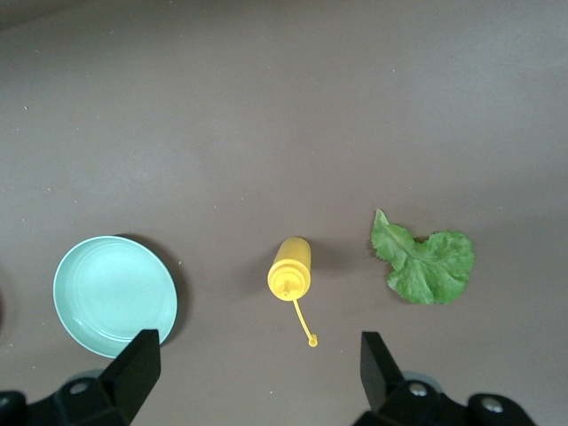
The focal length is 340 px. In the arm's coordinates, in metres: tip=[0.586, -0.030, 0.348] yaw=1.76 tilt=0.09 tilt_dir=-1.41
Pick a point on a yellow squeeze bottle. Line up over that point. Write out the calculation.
Yellow squeeze bottle: pixel (289, 268)
Going straight down, the gripper lands at: (298, 227)
Offset right in the image ≈ -0.003 m
Offset up in the image ≈ -0.022 m
Image right, in the arm's axes = (cos(yaw), sin(yaw)) = (cos(1.76), sin(1.76)) = (-0.188, 0.982)
Image up, in the arm's axes = (-sin(yaw), cos(yaw)) = (-0.982, -0.188)
Move = offset right * image right + offset up * image up = -0.003 * (-0.188, 0.982) + (-0.022) * (-0.982, -0.188) = (0.022, 0.001) m
Target = tip + move = (0.586, -0.030) + (0.022, 0.001) = (0.608, -0.029) m
Length of the move = sqrt(0.022^2 + 0.001^2) = 0.022 m
Lined up before moving (within 0.02 m)? 0.022 >= 0.02, so no
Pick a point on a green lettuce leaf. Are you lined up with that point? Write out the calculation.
Green lettuce leaf: pixel (426, 266)
Going straight down, the gripper lands at: (298, 227)
Offset right in the image ≈ 0.185 m
Offset up in the image ≈ -0.057 m
Image right, in the arm's axes = (cos(yaw), sin(yaw)) = (cos(1.76), sin(1.76)) = (-0.188, 0.982)
Image up, in the arm's axes = (-sin(yaw), cos(yaw)) = (-0.982, -0.188)
Move = offset right * image right + offset up * image up = 0.185 * (-0.188, 0.982) + (-0.057) * (-0.982, -0.188) = (0.021, 0.192) m
Target = tip + move = (0.586, -0.030) + (0.021, 0.192) = (0.607, 0.162) m
Length of the move = sqrt(0.021^2 + 0.192^2) = 0.193 m
Lined up (within 0.02 m)? 0.193 >= 0.02, so no
